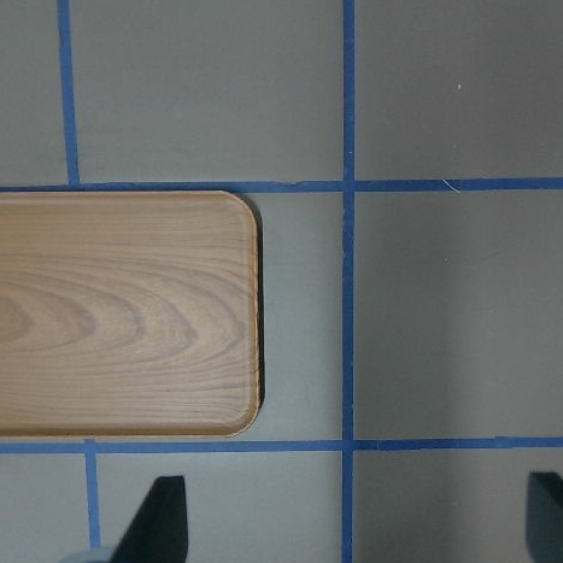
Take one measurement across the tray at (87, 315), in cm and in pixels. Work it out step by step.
Actual span ≈ 22.5 cm
Edges: (91, 192), (91, 435)
Apparent span = 435 - 192 = 243 px
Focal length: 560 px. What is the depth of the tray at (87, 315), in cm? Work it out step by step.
Depth = focal length × actual span / apparent span = 560 × 22.5 / 243 = 51.9 cm
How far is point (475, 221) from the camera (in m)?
0.500
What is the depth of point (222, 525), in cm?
53.7
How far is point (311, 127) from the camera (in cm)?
48.9
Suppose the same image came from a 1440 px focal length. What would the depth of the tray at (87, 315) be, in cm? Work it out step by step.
Depth = focal length × actual span / apparent span = 1440 × 22.5 / 243 = 133.3 cm
